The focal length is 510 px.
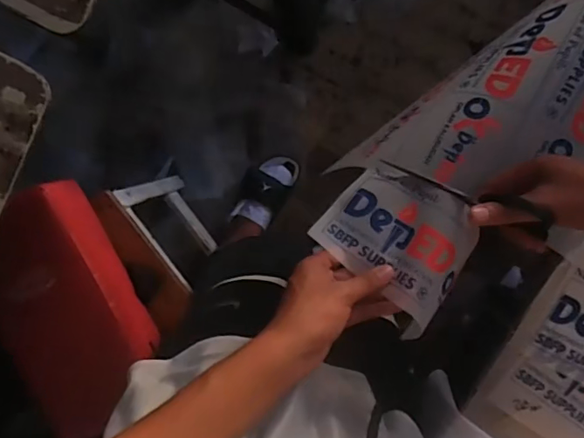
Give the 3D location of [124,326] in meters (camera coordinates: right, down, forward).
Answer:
(-0.268, 0.173, 0.827)

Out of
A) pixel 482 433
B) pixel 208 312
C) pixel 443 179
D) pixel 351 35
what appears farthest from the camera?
pixel 351 35

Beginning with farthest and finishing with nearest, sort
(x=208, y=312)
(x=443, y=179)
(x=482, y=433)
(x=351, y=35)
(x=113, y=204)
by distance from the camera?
(x=351, y=35) → (x=113, y=204) → (x=208, y=312) → (x=482, y=433) → (x=443, y=179)

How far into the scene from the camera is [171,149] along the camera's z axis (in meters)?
1.396

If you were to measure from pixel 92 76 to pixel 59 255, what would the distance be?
674 millimetres

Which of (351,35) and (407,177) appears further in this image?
(351,35)

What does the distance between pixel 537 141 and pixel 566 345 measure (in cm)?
22.8

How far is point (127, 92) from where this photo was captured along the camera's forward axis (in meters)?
1.351

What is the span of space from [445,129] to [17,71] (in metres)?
0.465

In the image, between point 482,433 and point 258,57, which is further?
point 258,57

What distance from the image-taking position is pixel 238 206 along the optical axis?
1284mm

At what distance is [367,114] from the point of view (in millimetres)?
1307

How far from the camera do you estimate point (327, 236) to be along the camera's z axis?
50.2 cm

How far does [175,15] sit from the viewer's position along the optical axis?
131.4 cm

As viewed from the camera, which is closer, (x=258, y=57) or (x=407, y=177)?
(x=407, y=177)

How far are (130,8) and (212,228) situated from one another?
1.926 ft

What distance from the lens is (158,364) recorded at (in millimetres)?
566

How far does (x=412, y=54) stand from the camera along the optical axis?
127.0cm

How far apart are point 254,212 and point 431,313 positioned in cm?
82.1

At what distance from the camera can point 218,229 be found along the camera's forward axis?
4.420 feet

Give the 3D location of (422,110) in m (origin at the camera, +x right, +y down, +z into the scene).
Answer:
(0.142, -0.118, 0.549)

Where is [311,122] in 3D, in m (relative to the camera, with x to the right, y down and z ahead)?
(0.050, -0.249, 1.312)

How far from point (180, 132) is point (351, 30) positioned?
0.529m
